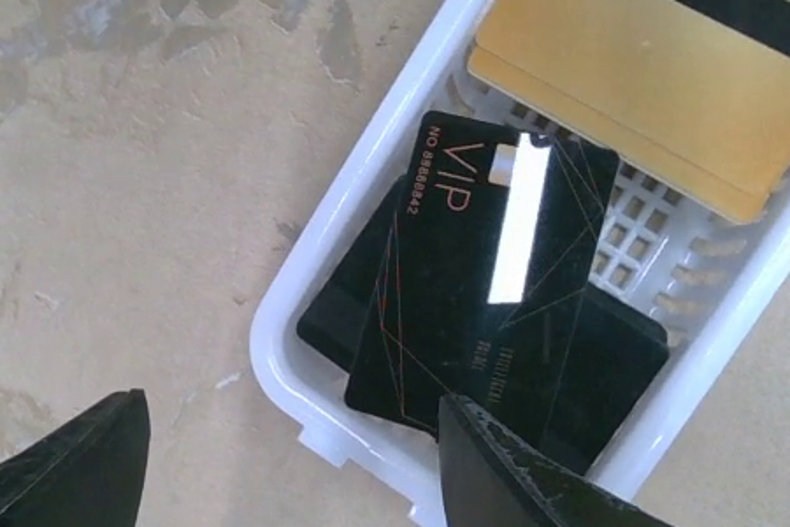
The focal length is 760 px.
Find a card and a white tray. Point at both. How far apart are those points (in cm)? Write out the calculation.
Card: at (506, 188), depth: about 20.2 cm
White tray: at (692, 267), depth: about 22.0 cm
Gap in the image plane: about 6.2 cm
Depth gap = 22.0 - 20.2 = 1.8 cm
Total distance = sqrt(gap in the image plane^2 + depth gap^2) = sqrt(6.2^2 + 1.8^2) = 6.5 cm
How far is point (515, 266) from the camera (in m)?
0.201
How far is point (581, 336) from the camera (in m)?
0.197
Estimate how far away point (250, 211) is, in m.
0.252
